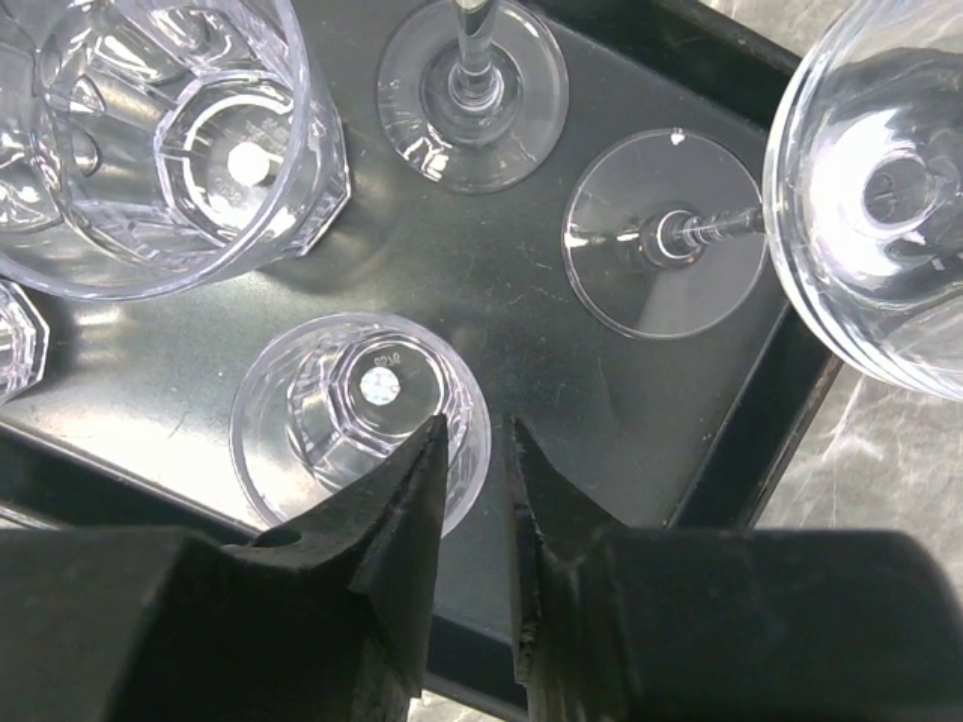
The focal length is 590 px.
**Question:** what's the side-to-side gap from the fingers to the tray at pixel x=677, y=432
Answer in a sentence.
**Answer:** I need to move sideways to line up with the tray, and the move is 2.9 inches to the right.

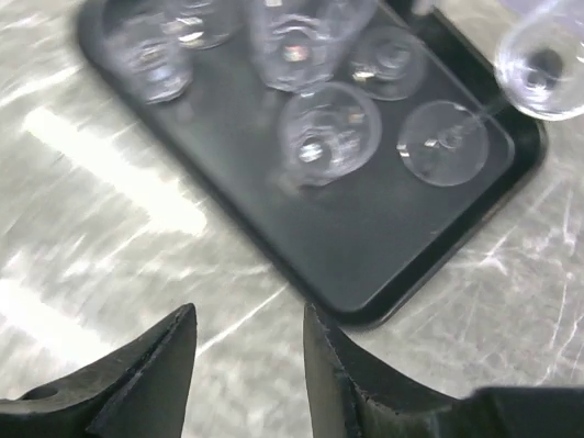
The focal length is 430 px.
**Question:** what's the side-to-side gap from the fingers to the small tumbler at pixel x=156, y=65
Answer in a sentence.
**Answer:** I need to move sideways to line up with the small tumbler at pixel x=156, y=65, and the move is 3.3 inches to the left.

